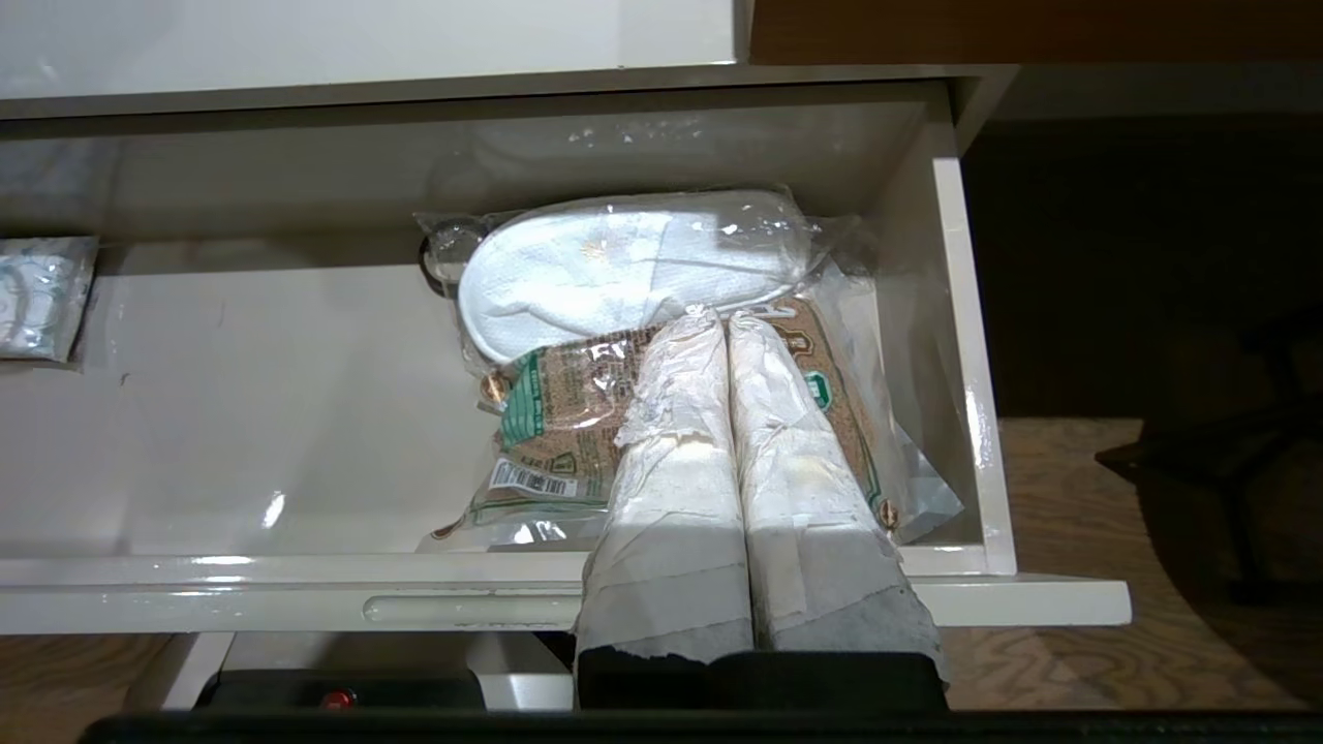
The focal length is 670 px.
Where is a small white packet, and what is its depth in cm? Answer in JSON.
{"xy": [35, 295], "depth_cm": 53.2}
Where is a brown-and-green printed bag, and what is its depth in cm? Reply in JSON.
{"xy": [558, 414], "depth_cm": 46.0}
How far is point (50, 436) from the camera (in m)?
0.541
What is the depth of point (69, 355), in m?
0.559
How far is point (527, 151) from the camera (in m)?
0.447
